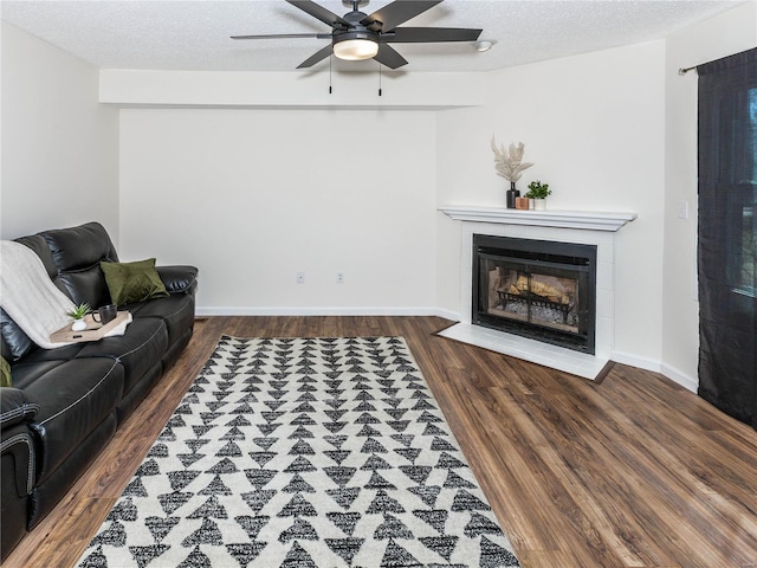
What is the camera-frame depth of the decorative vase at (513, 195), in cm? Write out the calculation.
Opposite edges: (512, 181), (512, 209)
Physical span across the view ≈ 24.2 cm
Apparent span = 209 − 181 = 28 px
Focal length ≈ 540 px
Depth = focal length × physical span ÷ apparent span = 540 × 24.2 ÷ 28 = 466.7 cm
